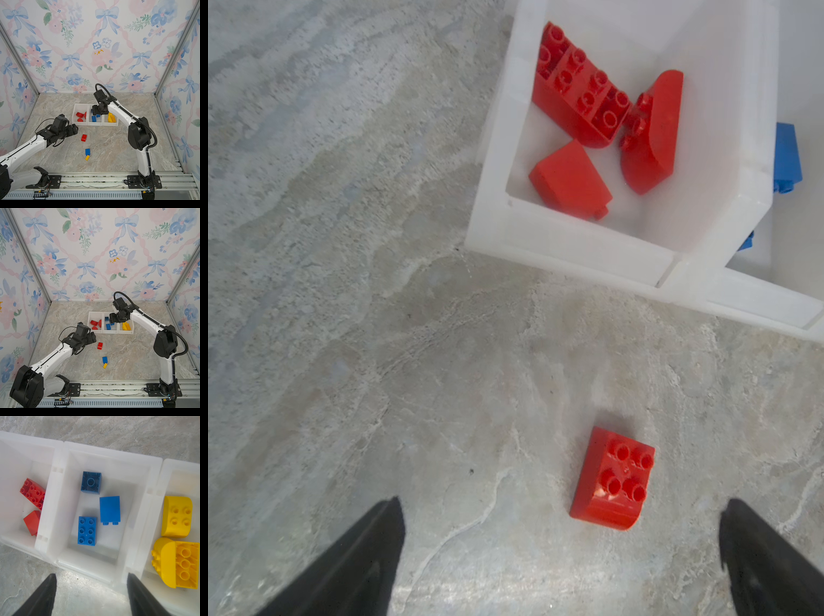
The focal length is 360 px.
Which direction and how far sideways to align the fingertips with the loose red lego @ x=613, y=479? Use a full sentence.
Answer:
Centering the tool tip on the loose red lego @ x=613, y=479 calls for a sideways translation of 0.030m right.
